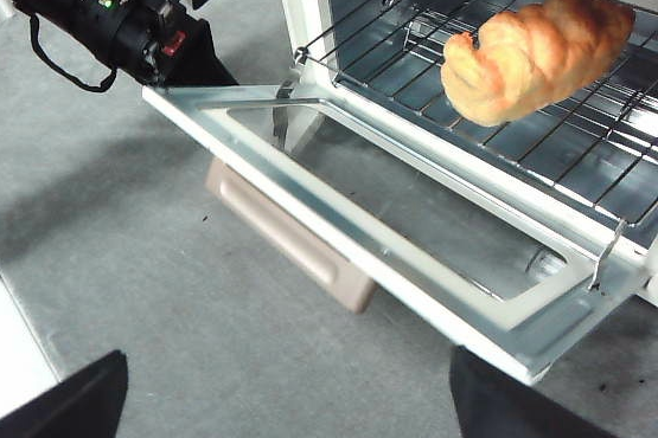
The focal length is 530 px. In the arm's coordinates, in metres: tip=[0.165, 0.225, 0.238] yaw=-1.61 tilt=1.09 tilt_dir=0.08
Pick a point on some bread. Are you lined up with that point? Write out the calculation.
Bread: pixel (534, 52)
Spot straight below the gripper: below the picture
Offset right in the picture ≈ 0.121 m
Offset up in the picture ≈ 0.214 m
Picture right, in the arm's axes = (cos(yaw), sin(yaw)) = (cos(-1.61), sin(-1.61)) = (-0.039, -0.999)
Picture up, in the arm's axes = (-sin(yaw), cos(yaw)) = (0.999, -0.039)
Move = offset right * picture right + offset up * picture up = 0.121 * (-0.039, -0.999) + 0.214 * (0.999, -0.039) = (0.209, -0.129) m
Goal = tip + move = (0.165, 0.225) + (0.209, -0.129) = (0.374, 0.096) m
Length of the move = sqrt(0.209^2 + (-0.129)^2) = 0.246 m
Lined up (within 0.02 m)? 0.246 >= 0.02, so no
